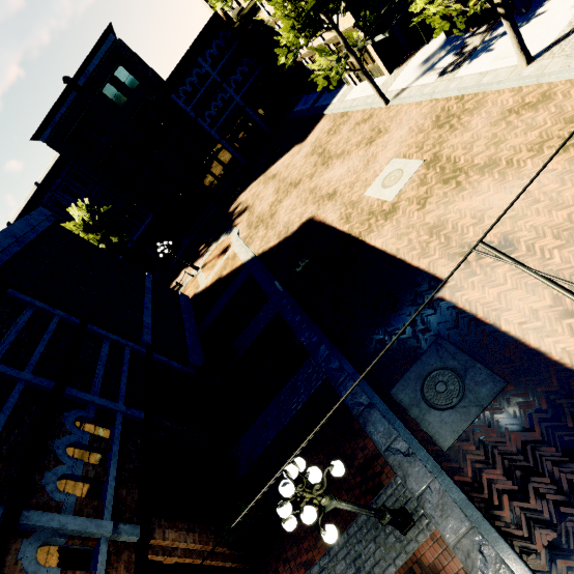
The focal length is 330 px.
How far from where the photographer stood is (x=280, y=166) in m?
26.3

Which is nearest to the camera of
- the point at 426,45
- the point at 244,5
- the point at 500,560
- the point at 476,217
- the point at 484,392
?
the point at 500,560

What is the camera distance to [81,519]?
7.20 meters

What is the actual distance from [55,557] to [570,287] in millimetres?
12131

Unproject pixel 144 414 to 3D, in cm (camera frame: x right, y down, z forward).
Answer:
(-476, 430, 1114)

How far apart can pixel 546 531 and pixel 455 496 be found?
1470mm

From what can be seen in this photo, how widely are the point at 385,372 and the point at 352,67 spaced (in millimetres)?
21068

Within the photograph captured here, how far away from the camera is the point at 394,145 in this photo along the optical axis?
1558 centimetres

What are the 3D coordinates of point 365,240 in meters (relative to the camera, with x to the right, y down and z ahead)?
(3.18, -1.85, 13.35)

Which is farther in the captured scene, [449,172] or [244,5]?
[244,5]

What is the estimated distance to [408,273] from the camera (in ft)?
35.3

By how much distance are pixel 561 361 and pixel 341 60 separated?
15328 millimetres

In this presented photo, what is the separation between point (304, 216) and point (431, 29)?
12192 mm

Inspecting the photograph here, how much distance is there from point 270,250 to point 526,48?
13586mm

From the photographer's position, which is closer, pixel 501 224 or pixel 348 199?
pixel 501 224

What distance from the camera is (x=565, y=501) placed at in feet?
18.0

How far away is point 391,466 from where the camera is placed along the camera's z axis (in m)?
7.78

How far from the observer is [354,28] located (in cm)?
1841

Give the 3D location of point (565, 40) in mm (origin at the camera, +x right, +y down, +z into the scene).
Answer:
(9235, -8146, 10957)

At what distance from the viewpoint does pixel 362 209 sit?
1470 cm

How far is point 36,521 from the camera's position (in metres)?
6.64

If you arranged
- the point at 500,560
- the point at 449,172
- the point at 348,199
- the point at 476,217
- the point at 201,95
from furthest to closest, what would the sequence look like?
1. the point at 201,95
2. the point at 348,199
3. the point at 449,172
4. the point at 476,217
5. the point at 500,560

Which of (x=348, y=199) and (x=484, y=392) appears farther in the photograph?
(x=348, y=199)
